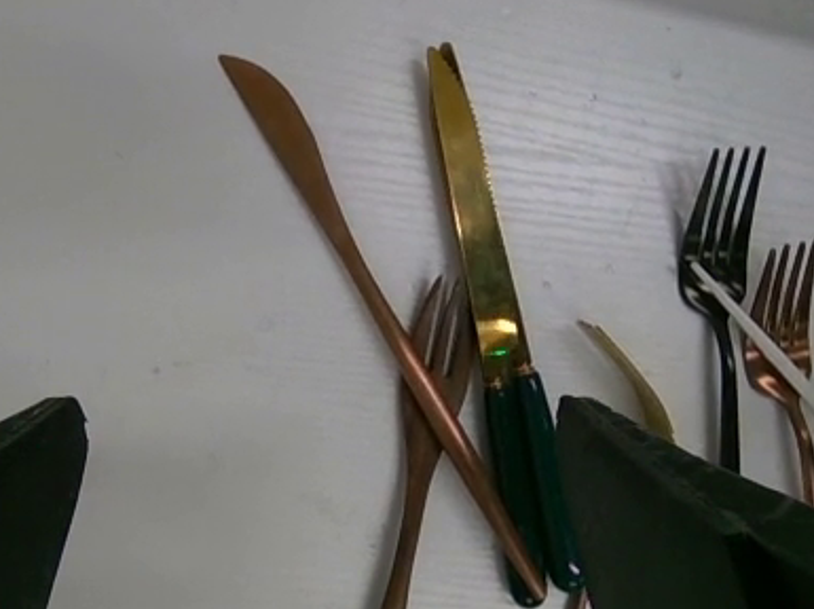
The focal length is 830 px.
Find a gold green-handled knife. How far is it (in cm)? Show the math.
Location: (521, 430)
Edge pixels: (444, 45), (548, 574)
Apparent size = √((548 − 444)² + (574 − 45)²) = 539 px
Real size ≈ 18.9 cm
Distance from the camera = focal length × real size / apparent size = 830 × 18.9 / 539 = 29.1 cm
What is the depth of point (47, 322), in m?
0.269
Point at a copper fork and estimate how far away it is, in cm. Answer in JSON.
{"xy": [779, 311], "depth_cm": 30.4}
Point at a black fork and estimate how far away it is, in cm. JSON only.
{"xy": [717, 229], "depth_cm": 30.0}
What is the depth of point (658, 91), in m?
0.298
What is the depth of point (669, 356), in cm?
30.4
